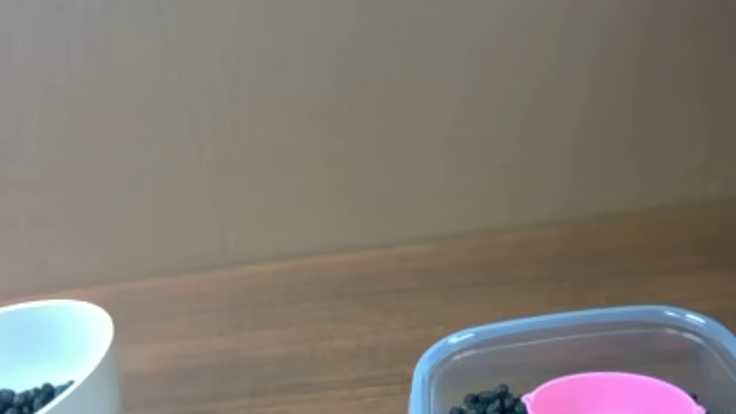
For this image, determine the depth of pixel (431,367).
It's 30.7 cm away.
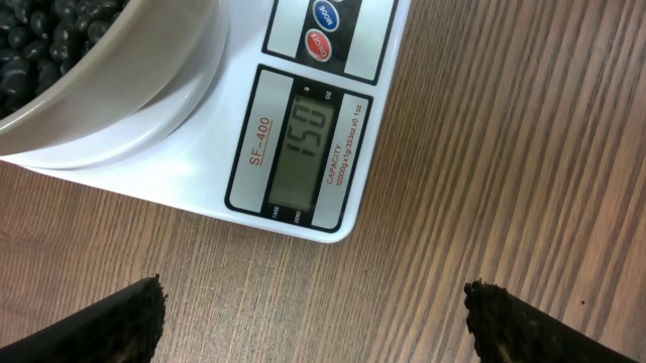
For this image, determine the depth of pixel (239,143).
It's 15.0 cm away.
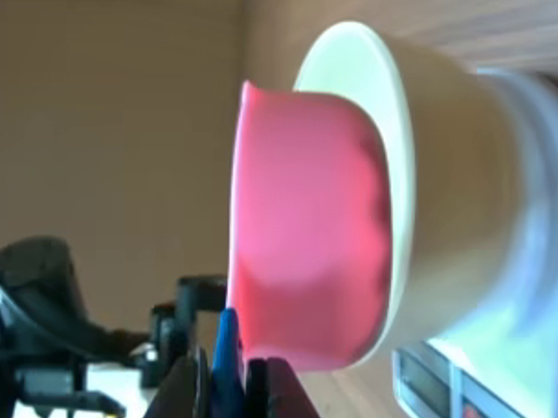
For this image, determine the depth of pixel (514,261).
It's 26.1 cm away.
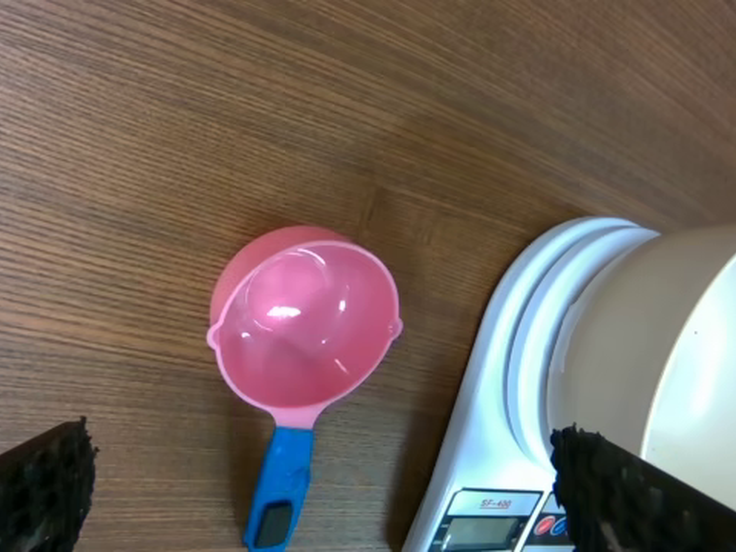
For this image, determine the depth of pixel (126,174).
It's 18.2 cm away.
